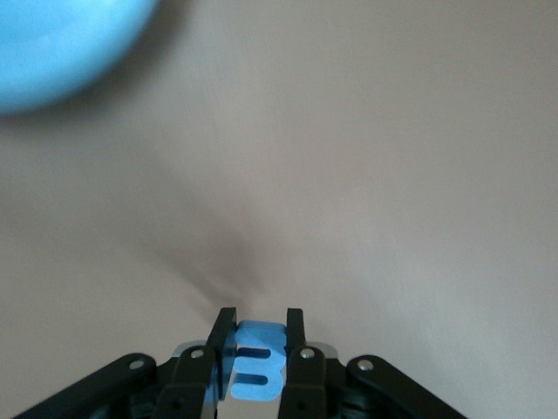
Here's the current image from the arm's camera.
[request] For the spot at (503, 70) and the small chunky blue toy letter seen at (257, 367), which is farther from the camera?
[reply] Probably the spot at (503, 70).
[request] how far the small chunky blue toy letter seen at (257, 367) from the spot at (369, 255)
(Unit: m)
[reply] They're about 0.094 m apart.
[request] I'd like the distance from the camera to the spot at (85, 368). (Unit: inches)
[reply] Close to 7.9 in.
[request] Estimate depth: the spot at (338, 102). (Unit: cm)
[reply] About 19.1 cm.
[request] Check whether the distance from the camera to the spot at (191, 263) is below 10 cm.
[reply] No.
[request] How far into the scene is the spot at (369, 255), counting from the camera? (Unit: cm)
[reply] Somewhere near 20.2 cm.
